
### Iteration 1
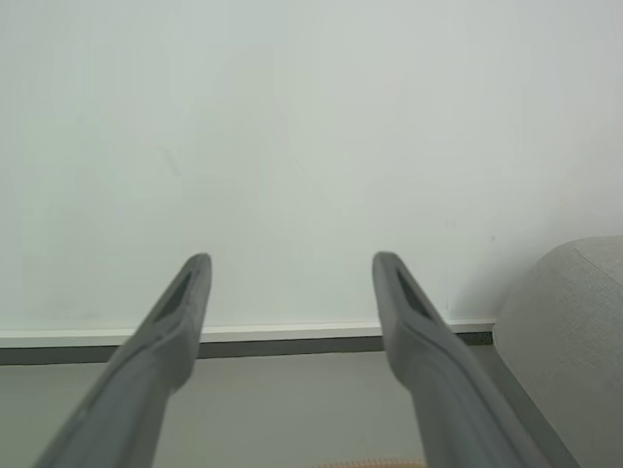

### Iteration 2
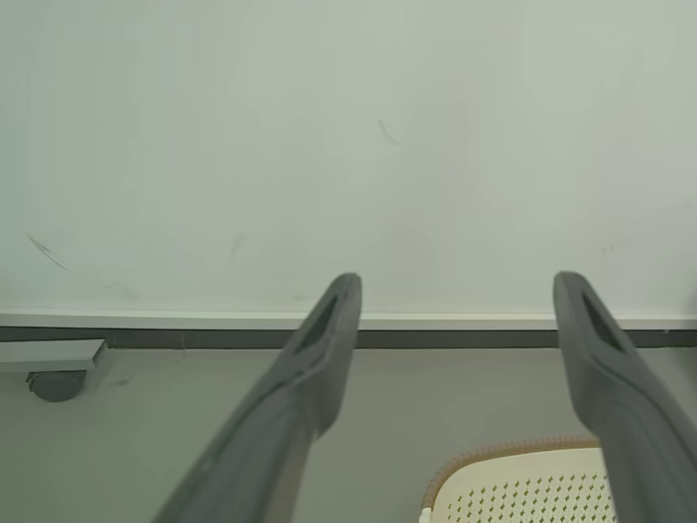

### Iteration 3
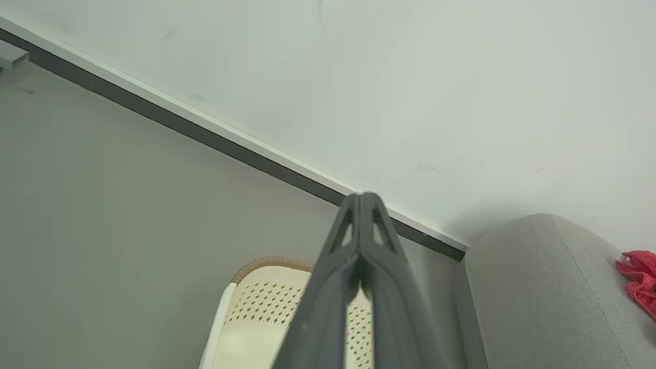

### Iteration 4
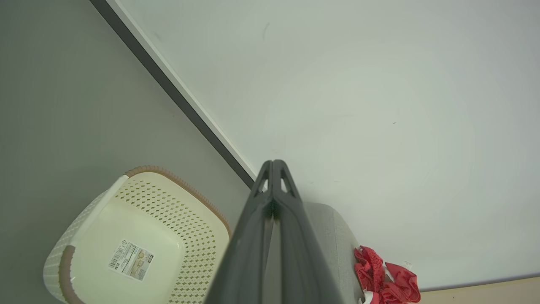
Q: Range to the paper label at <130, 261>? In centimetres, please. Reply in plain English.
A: Looks like 41.7 cm.
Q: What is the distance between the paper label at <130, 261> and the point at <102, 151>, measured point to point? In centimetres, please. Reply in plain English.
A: That's roughly 24.3 cm.
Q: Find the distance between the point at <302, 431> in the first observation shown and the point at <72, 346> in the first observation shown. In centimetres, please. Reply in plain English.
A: 38.6 cm or so.
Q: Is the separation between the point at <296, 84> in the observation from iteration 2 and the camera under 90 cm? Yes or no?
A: Yes
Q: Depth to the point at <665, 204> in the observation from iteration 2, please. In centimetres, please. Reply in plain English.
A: 63.0 cm.
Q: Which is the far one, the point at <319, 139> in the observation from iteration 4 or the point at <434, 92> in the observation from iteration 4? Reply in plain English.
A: My answer is the point at <319, 139> in the observation from iteration 4.
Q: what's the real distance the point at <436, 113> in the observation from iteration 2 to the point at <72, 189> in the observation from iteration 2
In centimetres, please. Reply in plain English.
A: It's about 45.8 cm.
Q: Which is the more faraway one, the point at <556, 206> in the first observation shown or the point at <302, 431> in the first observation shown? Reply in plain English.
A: It's the point at <556, 206> in the first observation shown.
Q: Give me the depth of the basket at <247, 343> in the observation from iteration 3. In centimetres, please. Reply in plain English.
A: 51.7 cm or so.
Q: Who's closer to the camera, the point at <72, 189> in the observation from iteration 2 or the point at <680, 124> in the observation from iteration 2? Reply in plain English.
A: Pretty sure it's the point at <680, 124> in the observation from iteration 2.
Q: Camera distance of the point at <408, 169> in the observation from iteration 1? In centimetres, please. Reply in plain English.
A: Close to 61.3 cm.
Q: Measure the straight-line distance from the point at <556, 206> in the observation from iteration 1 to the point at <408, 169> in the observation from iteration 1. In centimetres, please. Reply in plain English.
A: Looks like 31.1 cm.
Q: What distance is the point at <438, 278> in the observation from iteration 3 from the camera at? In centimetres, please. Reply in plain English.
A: Approximately 81.7 cm.
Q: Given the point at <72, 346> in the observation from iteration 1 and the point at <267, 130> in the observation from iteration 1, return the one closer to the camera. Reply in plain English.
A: Looks like the point at <267, 130> in the observation from iteration 1.
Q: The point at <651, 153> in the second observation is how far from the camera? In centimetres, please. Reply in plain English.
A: The depth is 58.9 cm.
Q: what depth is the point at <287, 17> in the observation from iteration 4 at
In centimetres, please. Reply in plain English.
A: Roughly 44.7 cm.
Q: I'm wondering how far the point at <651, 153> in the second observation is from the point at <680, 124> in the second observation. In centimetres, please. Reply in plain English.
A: Close to 5.2 cm.
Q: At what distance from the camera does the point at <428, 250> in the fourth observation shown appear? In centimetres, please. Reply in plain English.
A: The camera is 102.6 cm from the point at <428, 250> in the fourth observation shown.
